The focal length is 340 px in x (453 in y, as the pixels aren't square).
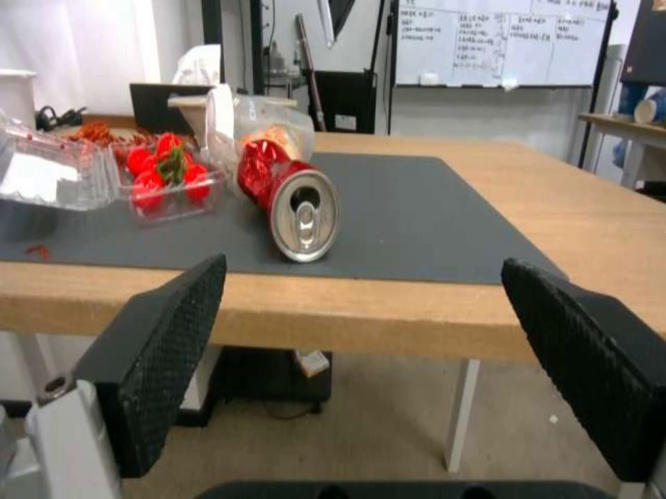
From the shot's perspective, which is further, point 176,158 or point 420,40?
point 420,40

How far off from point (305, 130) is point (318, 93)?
2315 millimetres

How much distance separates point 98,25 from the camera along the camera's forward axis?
2.397 feet

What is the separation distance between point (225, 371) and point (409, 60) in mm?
2016

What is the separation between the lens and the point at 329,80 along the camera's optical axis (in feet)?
8.62

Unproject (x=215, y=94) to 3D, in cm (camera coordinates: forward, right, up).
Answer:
(43.2, -15.2, 15.0)

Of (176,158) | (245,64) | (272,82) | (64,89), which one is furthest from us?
(272,82)

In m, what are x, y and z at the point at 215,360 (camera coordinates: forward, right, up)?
(1.209, -0.425, -0.298)

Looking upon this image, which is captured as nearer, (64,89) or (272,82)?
(64,89)

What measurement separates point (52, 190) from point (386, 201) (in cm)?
33.2

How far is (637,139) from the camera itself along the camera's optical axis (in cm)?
110.1

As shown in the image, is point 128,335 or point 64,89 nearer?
point 128,335

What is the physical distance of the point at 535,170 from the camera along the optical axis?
1.917 feet

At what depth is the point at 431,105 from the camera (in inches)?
108.68

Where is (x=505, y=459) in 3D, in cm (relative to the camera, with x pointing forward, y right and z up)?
(103.9, 53.2, -48.7)

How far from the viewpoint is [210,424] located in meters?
1.11

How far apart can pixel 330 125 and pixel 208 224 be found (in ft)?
8.32

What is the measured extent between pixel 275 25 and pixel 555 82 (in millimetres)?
2074

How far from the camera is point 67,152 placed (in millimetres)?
393

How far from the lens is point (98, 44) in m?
0.74

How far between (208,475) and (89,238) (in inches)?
34.12

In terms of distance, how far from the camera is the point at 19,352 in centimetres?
90.5

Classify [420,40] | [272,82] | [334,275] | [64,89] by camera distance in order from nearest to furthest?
[334,275] → [64,89] → [272,82] → [420,40]
